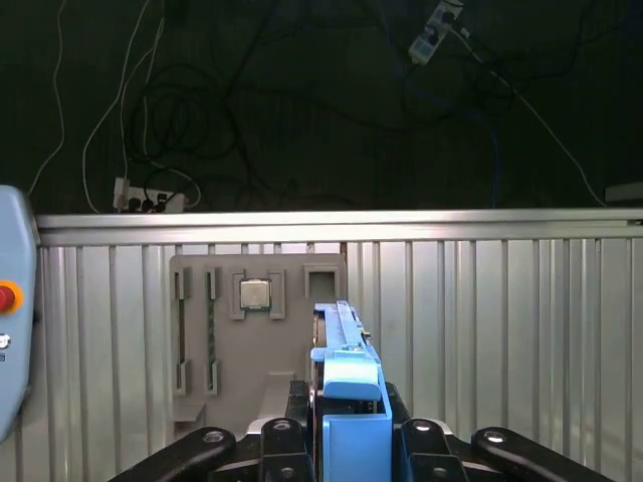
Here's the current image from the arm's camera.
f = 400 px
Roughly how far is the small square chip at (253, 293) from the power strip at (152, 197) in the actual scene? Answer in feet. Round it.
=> 3 feet
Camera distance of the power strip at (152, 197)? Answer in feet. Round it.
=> 4 feet
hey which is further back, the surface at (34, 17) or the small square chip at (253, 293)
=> The surface at (34, 17)
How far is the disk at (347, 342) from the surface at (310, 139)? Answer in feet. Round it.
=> 4 feet
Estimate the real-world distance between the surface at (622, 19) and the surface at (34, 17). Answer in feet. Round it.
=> 6 feet
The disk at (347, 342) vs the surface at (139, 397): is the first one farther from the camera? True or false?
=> False
